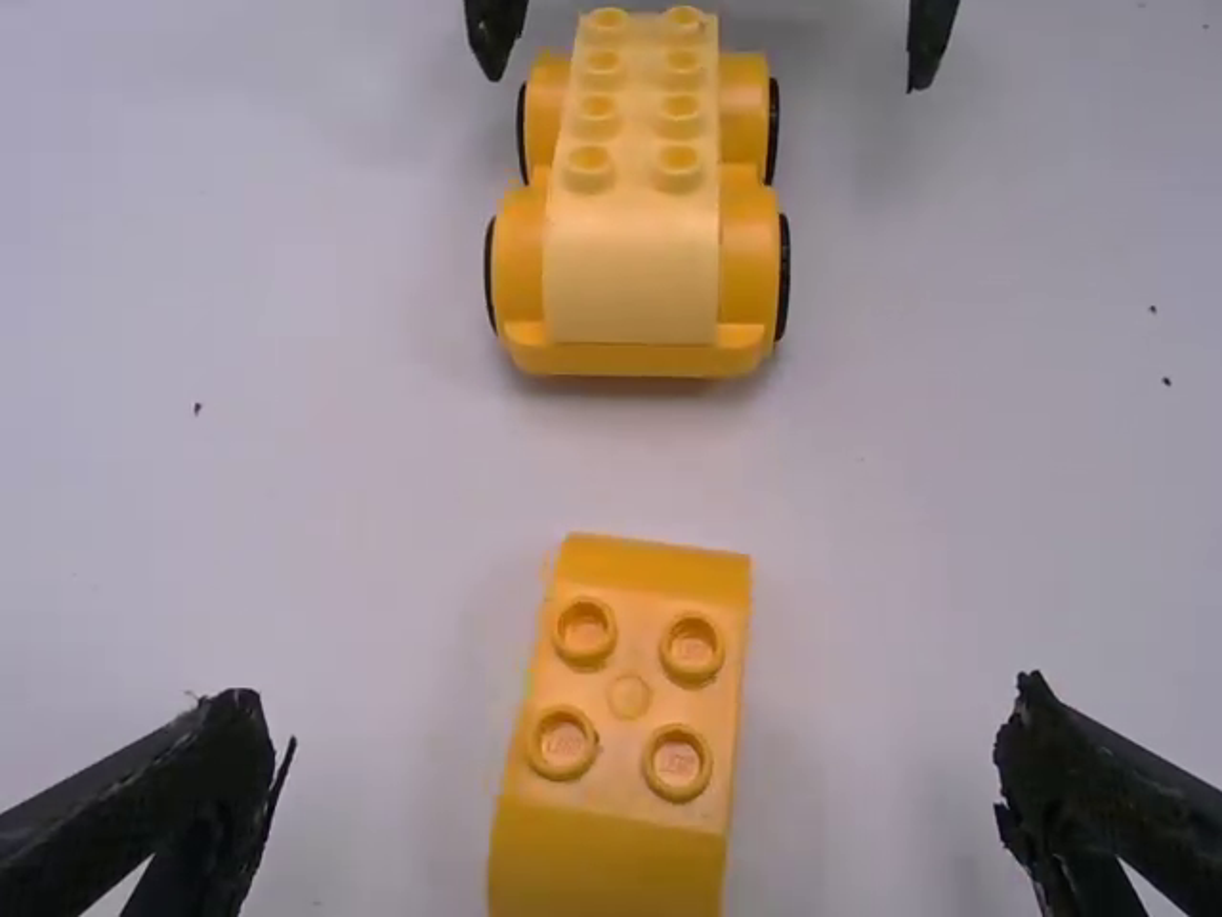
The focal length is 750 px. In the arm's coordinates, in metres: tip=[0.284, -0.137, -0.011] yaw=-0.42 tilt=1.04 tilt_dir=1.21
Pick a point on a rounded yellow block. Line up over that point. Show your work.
Rounded yellow block: pixel (631, 717)
Spot straight below the gripper: (635, 746)
Error right in the picture ≈ -0.001 m
Error up in the picture ≈ 0.004 m
Picture right, in the arm's axes = (cos(yaw), sin(yaw)) = (cos(-0.42), sin(-0.42)) = (0.913, -0.408)
Picture up, in the arm's axes = (-sin(yaw), cos(yaw)) = (0.408, 0.913)
Move = error right * picture right + error up * picture up = -0.001 * (0.913, -0.408) + 0.004 * (0.408, 0.913) = (0.001, 0.004) m
New position = tip + move = (0.284, -0.137) + (0.001, 0.004) = (0.285, -0.133) m
Distance to move = sqrt(0.001^2 + 0.004^2) = 0.004 m
Lined up before the move (within 0.02 m)? 0.004 < 0.02, so yes
